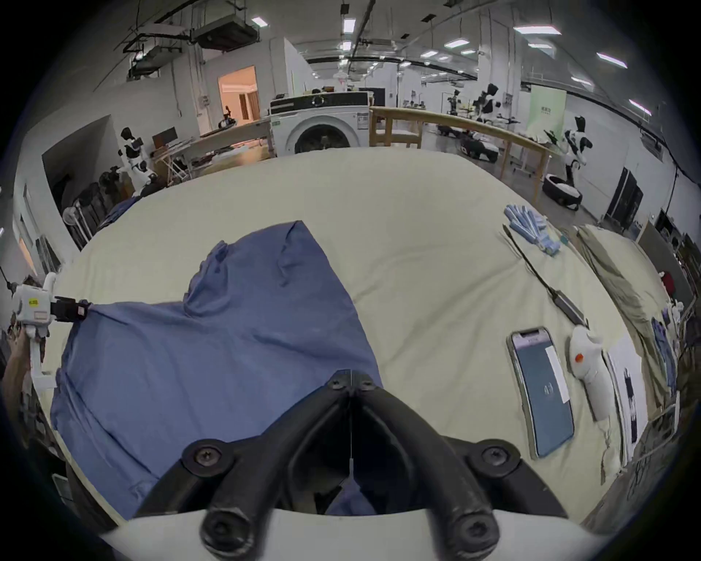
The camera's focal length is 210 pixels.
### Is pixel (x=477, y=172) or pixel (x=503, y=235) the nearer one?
Pixel (x=503, y=235).

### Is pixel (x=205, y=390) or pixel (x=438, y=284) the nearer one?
Pixel (x=205, y=390).

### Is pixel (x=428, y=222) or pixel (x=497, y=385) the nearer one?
Pixel (x=497, y=385).

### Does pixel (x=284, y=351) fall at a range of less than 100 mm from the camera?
No.

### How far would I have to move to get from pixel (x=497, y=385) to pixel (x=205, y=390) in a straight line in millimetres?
277 mm.

